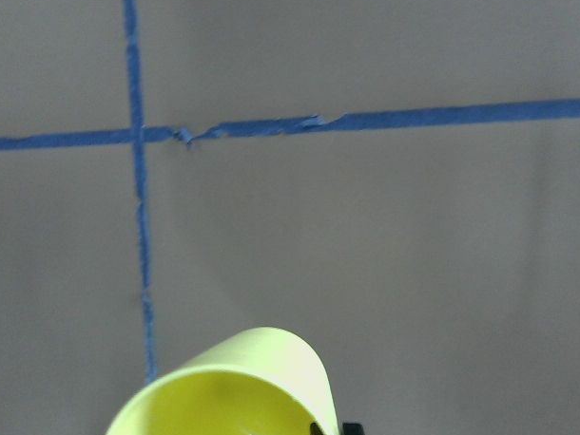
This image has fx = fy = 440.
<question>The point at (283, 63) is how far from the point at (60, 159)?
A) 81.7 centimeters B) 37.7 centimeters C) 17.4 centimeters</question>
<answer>C) 17.4 centimeters</answer>
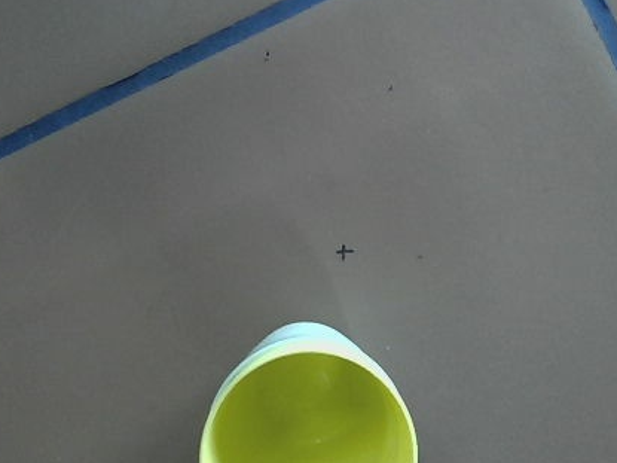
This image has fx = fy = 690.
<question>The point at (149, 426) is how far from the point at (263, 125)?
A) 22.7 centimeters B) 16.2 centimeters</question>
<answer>B) 16.2 centimeters</answer>
